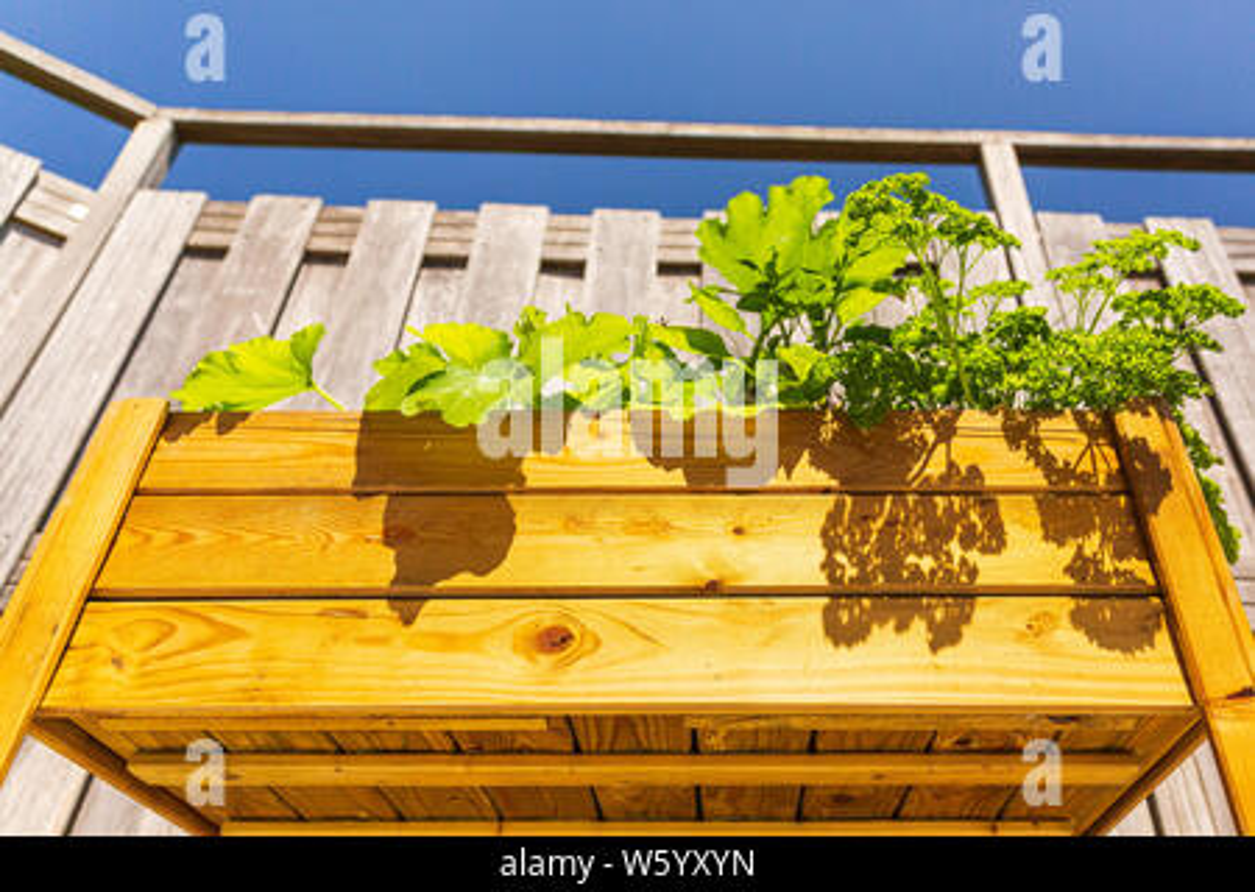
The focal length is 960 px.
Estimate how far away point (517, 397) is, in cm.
70.8
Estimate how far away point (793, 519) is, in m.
0.667
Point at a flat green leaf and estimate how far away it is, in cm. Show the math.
Pixel: (252, 374)
Opposite edges: (171, 397), (324, 333)
Size in pixels = √((324 − 171)² + (397 − 333)²) = 166 px
True size ≈ 13.7 cm
Depth = focal length × true size ÷ size in pixels = 960 × 13.7 ÷ 166 = 79.2 cm
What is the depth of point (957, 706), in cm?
59.0
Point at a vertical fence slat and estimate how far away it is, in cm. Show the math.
Pixel: (369, 299)
Opposite edges: (324, 405), (411, 202)
Size in pixels = √((411 − 324)² + (405 − 202)²) = 221 px
True size ≈ 31.1 cm
Depth = focal length × true size ÷ size in pixels = 960 × 31.1 ÷ 221 = 135.1 cm
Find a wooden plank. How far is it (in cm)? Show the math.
Pixel: (603, 656)
Opposite edges: (68, 656), (1172, 656)
Size in pixels = 1172 − 68 = 1104 px
True size ≈ 70.8 cm
Depth = focal length × true size ÷ size in pixels = 960 × 70.8 ÷ 1104 = 61.6 cm
